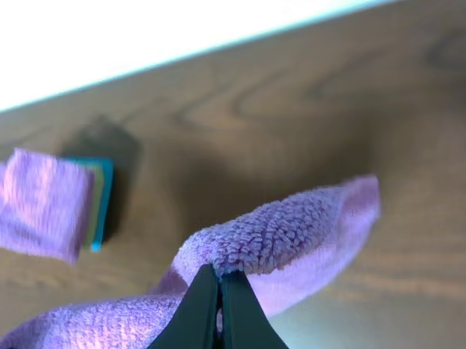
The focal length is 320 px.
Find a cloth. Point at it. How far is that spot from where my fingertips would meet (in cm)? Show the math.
Where the fingertips would meet: pixel (217, 288), depth ≈ 9.5 cm
Cloth: pixel (39, 185), depth ≈ 41.6 cm
Ahead = object depth − fingertip depth = 41.6 − 9.5 = 32.1 cm
Right of the fingertips ≈ -23.8 cm
Down from the fingertips ≈ -1.8 cm
Distance = √(ahead² + right² + down²) = √(32.1² + (-23.8)² + (-1.8)²) = 40.0 cm
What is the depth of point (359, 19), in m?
0.397
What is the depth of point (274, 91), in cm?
42.3
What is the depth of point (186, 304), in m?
0.067
